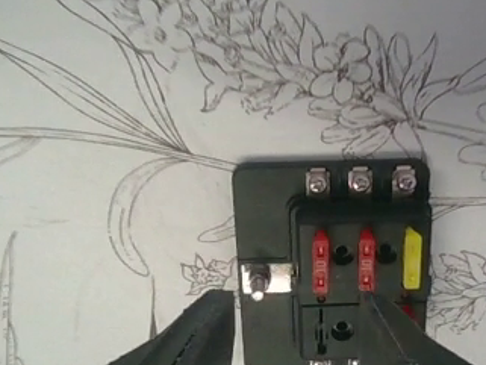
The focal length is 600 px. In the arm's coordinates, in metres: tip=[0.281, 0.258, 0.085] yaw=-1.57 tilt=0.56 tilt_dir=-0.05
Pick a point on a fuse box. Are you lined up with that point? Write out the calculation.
Fuse box: at (333, 265)
Where the gripper would land: (283, 222)
Error right in the picture: about 0.017 m
Error up in the picture: about -0.010 m
Picture right, in the arm's axes = (cos(yaw), sin(yaw)) = (cos(-1.57), sin(-1.57)) = (0.001, -1.000)
Picture up, in the arm's axes = (-sin(yaw), cos(yaw)) = (1.000, 0.001)
Move = error right * picture right + error up * picture up = 0.017 * (0.001, -1.000) + (-0.010) * (1.000, 0.001) = (-0.010, -0.017) m
Goal = tip + move = (0.281, 0.258) + (-0.010, -0.017) = (0.271, 0.241) m
Length of the move = sqrt((-0.010)^2 + (-0.017)^2) = 0.01972 m
Lined up (within 0.02 m)? 0.01972 < 0.02, so yes
